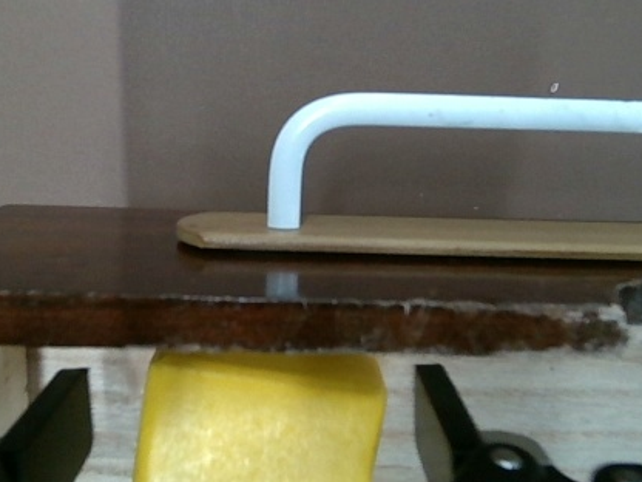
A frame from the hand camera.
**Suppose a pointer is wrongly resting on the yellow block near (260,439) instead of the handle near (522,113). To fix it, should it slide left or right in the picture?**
right

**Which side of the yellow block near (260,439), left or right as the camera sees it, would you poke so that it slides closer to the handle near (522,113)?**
left

